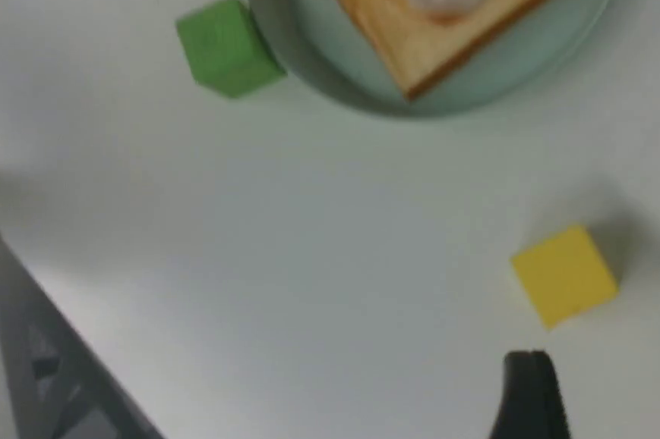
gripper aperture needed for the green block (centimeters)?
About 3.8 centimeters.
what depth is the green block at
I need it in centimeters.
33.5 centimeters.
